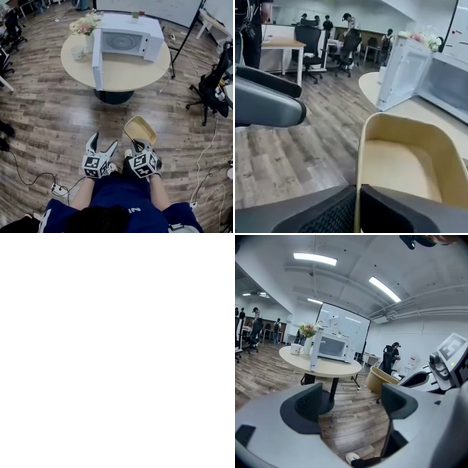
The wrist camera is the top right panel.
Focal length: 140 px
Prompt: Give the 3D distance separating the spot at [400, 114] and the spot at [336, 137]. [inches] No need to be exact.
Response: I'd say 41in.

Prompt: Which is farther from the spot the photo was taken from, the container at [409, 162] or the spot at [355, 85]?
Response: It's the spot at [355, 85].

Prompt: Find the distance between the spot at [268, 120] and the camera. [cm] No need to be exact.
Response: I'd say 11cm.

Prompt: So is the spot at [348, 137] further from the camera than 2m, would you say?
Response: No.

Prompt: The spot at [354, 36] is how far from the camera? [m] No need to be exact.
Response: About 2.86m.

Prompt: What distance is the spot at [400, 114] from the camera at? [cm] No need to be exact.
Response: That's 50cm.

